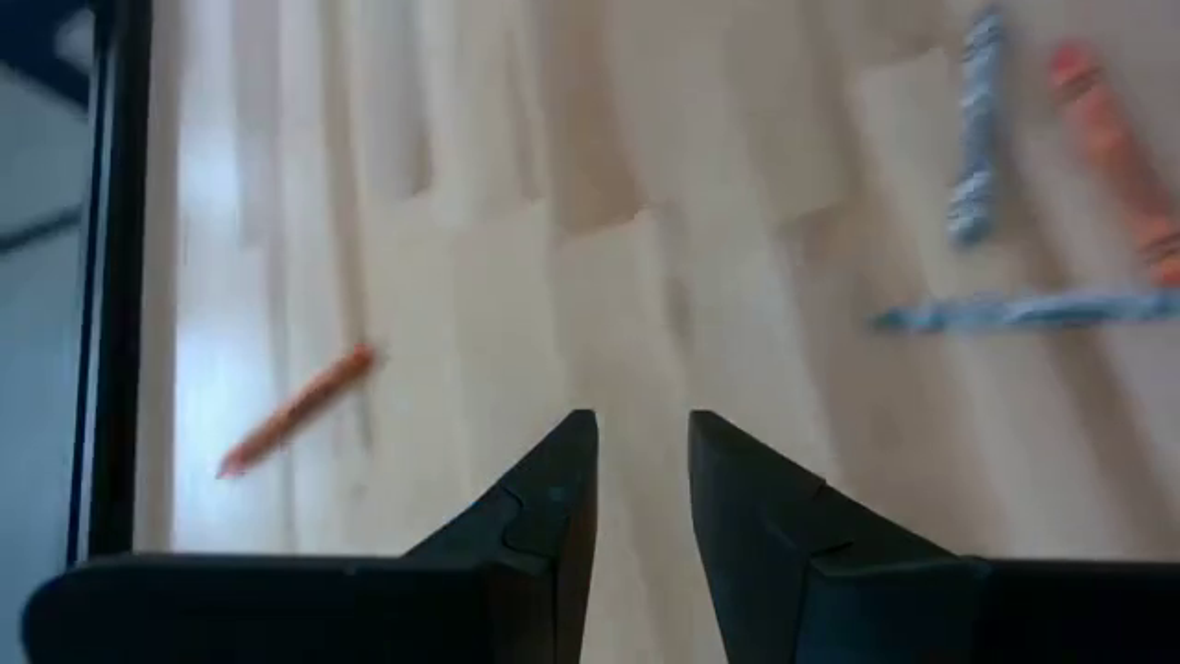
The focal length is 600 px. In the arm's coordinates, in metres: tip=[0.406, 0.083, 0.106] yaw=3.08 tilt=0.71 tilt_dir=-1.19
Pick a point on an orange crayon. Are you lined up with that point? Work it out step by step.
Orange crayon: at (1096, 118)
Spot straight below the gripper: (732, 473)
Gap right in the image ≈ 0.126 m
Gap up in the image ≈ 0.111 m
Image right, in the arm's axes = (cos(yaw), sin(yaw)) = (cos(3.08), sin(3.08)) = (-0.998, 0.062)
Image up, in the arm's axes = (-sin(yaw), cos(yaw)) = (-0.062, -0.998)
Move = gap right × image right + gap up × image up = 0.126 × (-0.998, 0.062) + 0.111 × (-0.062, -0.998) = (-0.133, -0.103) m
Target = tip + move = (0.406, 0.083) + (-0.133, -0.103) = (0.273, -0.020) m
Distance to move = √((-0.133)² + (-0.103)²) = 0.168 m
Lined up (within 0.02 m)? 0.168 ≥ 0.02, so no
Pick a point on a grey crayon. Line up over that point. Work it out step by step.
Grey crayon: at (968, 218)
Spot straight below the gripper: (732, 473)
Gap right in the image ≈ 0.085 m
Gap up in the image ≈ 0.081 m
Image right, in the arm's axes = (cos(yaw), sin(yaw)) = (cos(3.08), sin(3.08)) = (-0.998, 0.062)
Image up, in the arm's axes = (-sin(yaw), cos(yaw)) = (-0.062, -0.998)
Move = gap right × image right + gap up × image up = 0.085 × (-0.998, 0.062) + 0.081 × (-0.062, -0.998) = (-0.090, -0.076) m
Target = tip + move = (0.406, 0.083) + (-0.090, -0.076) = (0.316, 0.007) m
Distance to move = √((-0.090)² + (-0.076)²) = 0.118 m
Lined up before the move (within 0.02 m)? 0.118 ≥ 0.02, so no
